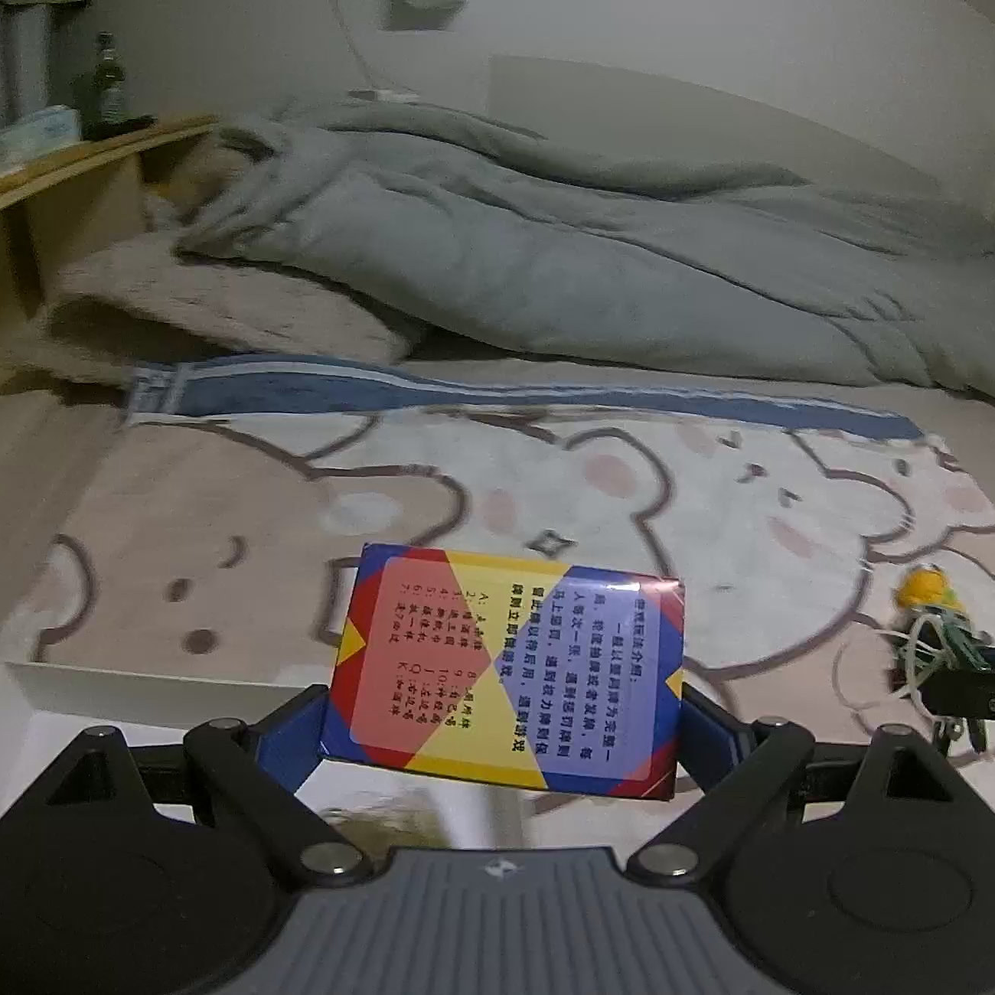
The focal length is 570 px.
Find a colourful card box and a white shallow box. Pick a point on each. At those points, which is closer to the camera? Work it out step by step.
Colourful card box: pixel (472, 668), depth ≈ 13.6 cm
White shallow box: pixel (26, 713), depth ≈ 26.9 cm
Depths: 13.6 < 26.9
Answer: colourful card box
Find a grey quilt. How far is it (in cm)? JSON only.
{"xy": [502, 236], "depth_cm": 63.1}
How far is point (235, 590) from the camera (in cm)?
38.8
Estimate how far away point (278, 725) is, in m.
0.11
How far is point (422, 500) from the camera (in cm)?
47.0
